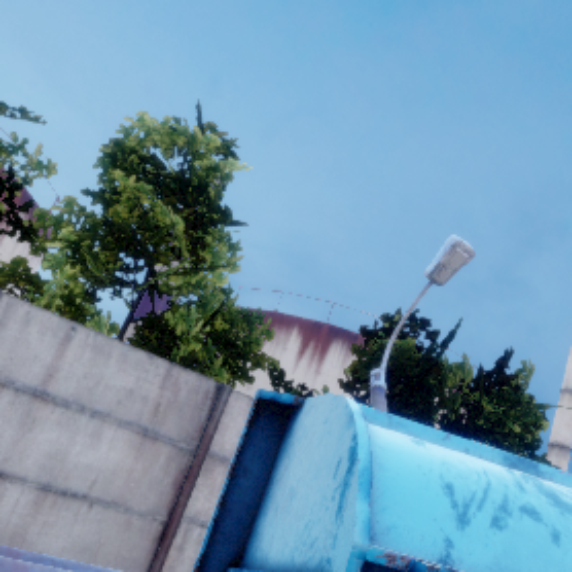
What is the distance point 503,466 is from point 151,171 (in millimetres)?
14359

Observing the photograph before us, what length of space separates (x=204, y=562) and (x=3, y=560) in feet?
5.96

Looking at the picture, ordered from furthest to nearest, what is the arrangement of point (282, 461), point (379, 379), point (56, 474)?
point (379, 379), point (56, 474), point (282, 461)

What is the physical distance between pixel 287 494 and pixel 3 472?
5193 mm

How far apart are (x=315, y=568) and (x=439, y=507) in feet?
2.02

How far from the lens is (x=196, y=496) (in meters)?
8.91

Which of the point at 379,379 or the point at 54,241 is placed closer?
the point at 379,379

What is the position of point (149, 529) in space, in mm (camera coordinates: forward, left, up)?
(8498, 1663, -3110)

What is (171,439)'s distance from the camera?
28.9 ft

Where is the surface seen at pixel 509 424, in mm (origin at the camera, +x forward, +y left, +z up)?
(16243, -5847, -3672)

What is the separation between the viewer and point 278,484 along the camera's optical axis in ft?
13.7

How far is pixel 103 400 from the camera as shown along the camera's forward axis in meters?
8.54

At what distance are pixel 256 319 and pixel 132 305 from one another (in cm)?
263

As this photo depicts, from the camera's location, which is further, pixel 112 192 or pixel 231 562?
pixel 112 192

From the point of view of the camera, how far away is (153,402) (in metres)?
8.78

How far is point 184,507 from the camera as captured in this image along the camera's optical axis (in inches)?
342

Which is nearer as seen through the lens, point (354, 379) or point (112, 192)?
point (354, 379)

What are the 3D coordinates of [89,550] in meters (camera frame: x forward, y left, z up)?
(8.18, 2.27, -3.20)

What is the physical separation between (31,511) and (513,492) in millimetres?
6530

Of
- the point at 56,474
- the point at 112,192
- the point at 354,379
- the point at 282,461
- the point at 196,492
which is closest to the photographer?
the point at 282,461

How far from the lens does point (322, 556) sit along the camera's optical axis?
2825mm

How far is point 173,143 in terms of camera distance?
16.1 metres

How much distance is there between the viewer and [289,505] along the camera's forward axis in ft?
12.3
